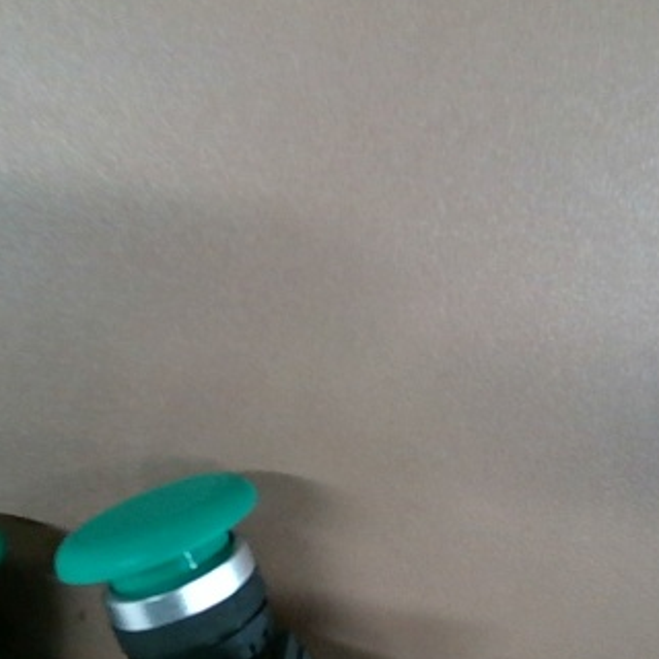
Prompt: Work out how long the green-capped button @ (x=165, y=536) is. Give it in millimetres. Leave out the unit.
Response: 37

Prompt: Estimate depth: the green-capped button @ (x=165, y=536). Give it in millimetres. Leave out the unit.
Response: 140

